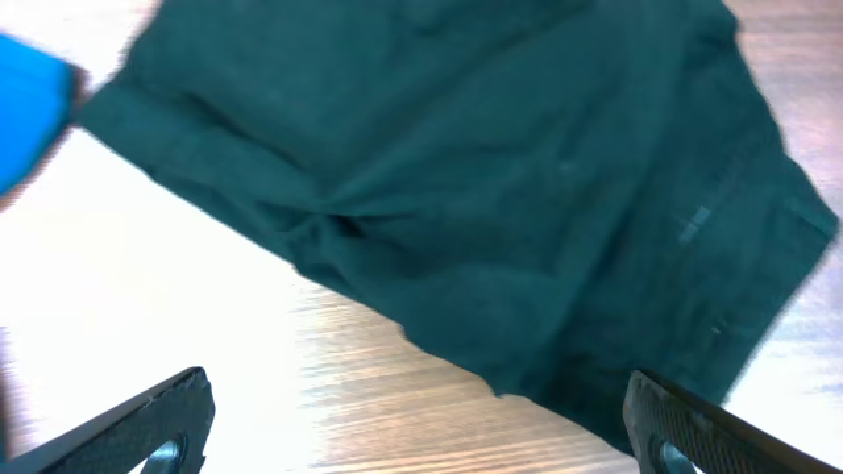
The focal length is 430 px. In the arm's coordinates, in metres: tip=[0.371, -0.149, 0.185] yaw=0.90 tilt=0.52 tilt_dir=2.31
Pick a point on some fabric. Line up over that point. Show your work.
Fabric: pixel (505, 163)
Where the gripper would land: (394, 307)
Offset right in the picture ≈ 0.072 m
Offset up in the picture ≈ 0.096 m
Picture right, in the arm's axes = (cos(yaw), sin(yaw)) = (cos(0.90), sin(0.90)) = (0.622, 0.783)
Picture up, in the arm's axes = (-sin(yaw), cos(yaw)) = (-0.783, 0.622)
Move = offset right × picture right + offset up × picture up = 0.072 × (0.622, 0.783) + 0.096 × (-0.783, 0.622) = (-0.030, 0.116) m
New position = tip + move = (0.371, -0.149) + (-0.030, 0.116) = (0.341, -0.033) m
Distance to move = √((-0.030)² + 0.116²) = 0.120 m
Lined up before moving (within 0.02 m)? 0.120 ≥ 0.02, so no
